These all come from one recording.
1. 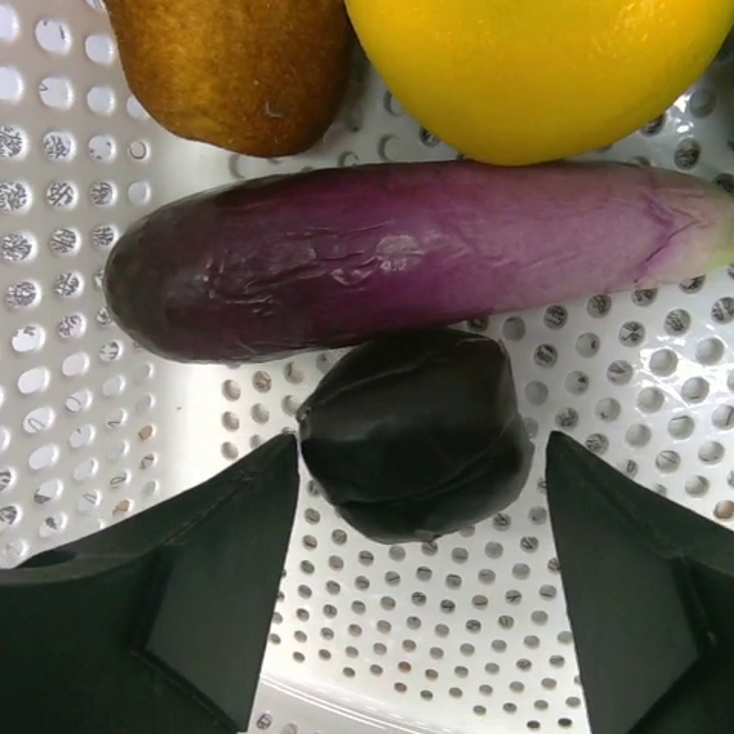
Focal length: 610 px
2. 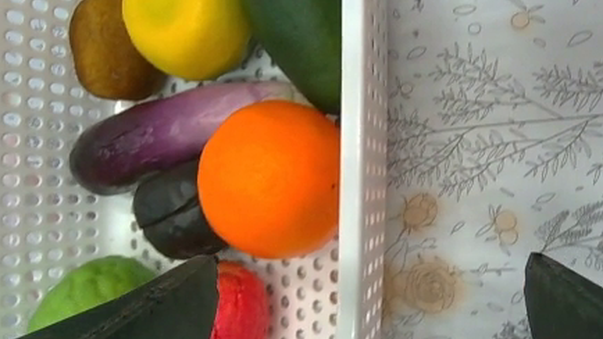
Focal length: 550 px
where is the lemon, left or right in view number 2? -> Left
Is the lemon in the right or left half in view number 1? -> Right
